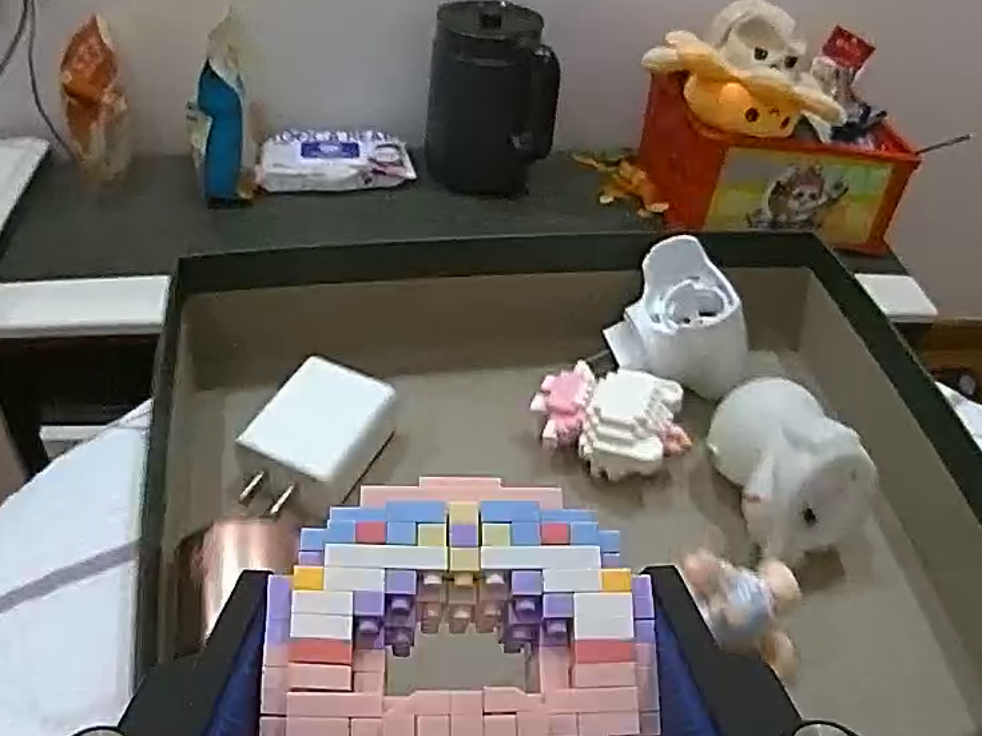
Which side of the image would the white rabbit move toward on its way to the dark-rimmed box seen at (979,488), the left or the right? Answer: right
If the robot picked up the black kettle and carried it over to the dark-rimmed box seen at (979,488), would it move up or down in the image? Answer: down
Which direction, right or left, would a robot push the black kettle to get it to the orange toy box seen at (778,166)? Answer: right
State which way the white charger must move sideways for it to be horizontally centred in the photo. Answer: right
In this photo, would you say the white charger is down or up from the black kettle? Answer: down
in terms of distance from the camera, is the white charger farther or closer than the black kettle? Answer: closer
